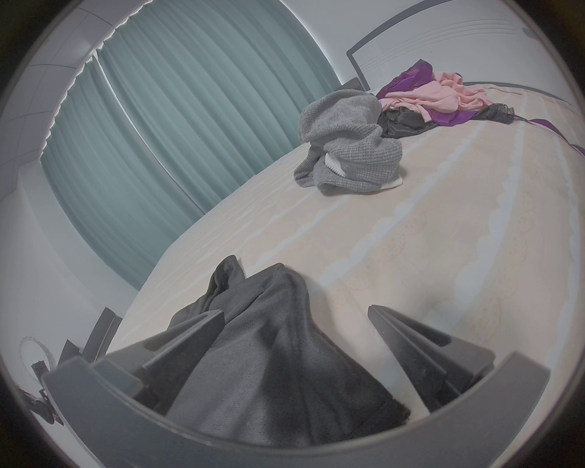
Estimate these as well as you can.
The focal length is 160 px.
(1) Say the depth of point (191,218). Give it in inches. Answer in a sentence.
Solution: Point (191,218) appears at a camera distance of 54.2 in.
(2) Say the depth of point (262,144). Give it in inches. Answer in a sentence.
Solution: Point (262,144) appears at a camera distance of 47.8 in.
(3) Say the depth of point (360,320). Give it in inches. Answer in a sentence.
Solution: Point (360,320) appears at a camera distance of 3.2 in.
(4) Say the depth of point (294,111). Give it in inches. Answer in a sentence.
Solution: Point (294,111) appears at a camera distance of 44.6 in.
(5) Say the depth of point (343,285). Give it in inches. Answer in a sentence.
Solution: Point (343,285) appears at a camera distance of 4.1 in.
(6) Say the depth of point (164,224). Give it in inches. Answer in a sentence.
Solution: Point (164,224) appears at a camera distance of 52.6 in.
